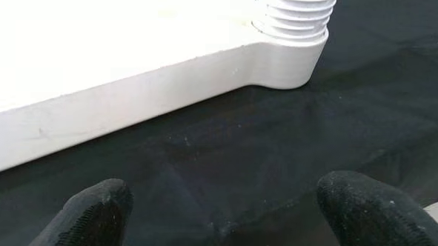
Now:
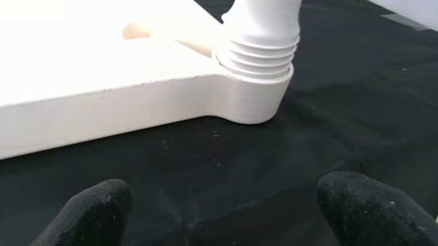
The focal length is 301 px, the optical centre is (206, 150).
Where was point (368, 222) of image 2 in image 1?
on the gripper
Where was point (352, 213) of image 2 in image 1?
on the gripper
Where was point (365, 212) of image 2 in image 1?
on the gripper
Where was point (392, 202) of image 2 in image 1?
on the gripper
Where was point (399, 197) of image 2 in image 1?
on the gripper
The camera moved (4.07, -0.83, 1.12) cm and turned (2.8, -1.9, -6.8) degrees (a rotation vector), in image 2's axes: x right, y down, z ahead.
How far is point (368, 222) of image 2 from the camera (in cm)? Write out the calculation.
Same point in image 1: it moves with the camera, so can't triangulate
Depth ≈ 7.5 cm
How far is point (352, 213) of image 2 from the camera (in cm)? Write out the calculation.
Same point in image 1: it moves with the camera, so can't triangulate
Depth ≈ 8.1 cm
